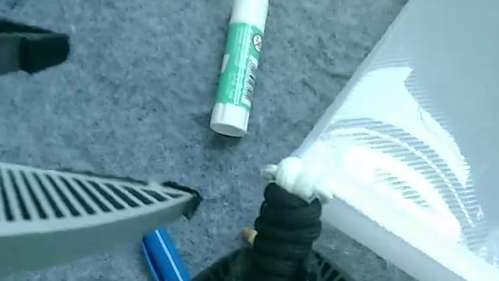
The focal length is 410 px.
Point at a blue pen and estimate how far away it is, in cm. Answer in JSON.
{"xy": [170, 272], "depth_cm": 20.5}
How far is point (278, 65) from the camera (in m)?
0.239
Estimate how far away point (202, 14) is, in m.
0.245
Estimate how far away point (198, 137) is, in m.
0.229
